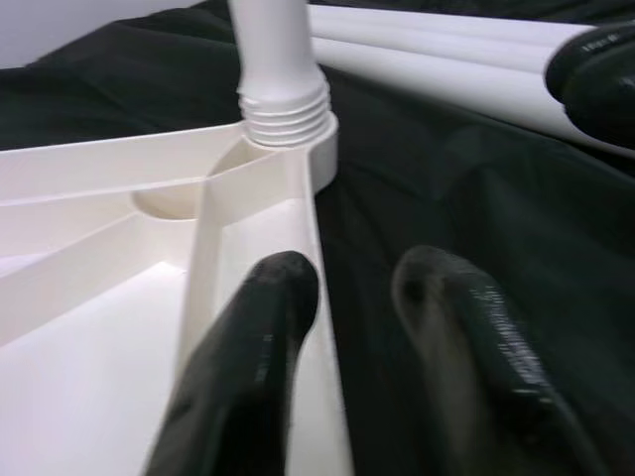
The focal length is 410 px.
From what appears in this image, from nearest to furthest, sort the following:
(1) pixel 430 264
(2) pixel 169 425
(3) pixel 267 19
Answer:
(2) pixel 169 425 → (1) pixel 430 264 → (3) pixel 267 19

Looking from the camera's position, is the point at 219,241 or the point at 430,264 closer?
the point at 430,264

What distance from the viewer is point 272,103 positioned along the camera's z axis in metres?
0.217

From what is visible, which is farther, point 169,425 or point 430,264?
point 430,264

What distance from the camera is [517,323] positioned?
64 mm

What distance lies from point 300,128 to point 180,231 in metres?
0.089

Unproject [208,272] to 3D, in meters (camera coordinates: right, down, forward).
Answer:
(-0.055, 0.017, 0.195)

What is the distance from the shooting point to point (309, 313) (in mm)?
90

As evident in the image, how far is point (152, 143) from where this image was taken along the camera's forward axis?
0.758 ft

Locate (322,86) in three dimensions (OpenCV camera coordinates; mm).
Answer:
(2, -87, 227)

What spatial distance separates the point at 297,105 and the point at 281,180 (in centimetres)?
4.4

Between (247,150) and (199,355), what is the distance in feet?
0.628

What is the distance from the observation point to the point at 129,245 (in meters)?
0.212

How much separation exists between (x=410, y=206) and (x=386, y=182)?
1.11 inches

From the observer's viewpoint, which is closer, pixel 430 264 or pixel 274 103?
pixel 430 264

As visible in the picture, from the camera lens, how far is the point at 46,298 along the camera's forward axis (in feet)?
0.657

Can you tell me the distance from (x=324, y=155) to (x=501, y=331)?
19.1 centimetres

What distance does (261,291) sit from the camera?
2.99 inches

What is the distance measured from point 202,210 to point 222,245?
0.025m

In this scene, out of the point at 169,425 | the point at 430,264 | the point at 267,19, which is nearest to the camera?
the point at 169,425

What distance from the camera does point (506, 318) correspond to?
6.4 cm

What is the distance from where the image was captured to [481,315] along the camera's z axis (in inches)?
2.56

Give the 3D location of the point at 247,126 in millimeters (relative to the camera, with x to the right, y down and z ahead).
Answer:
(-43, -66, 233)
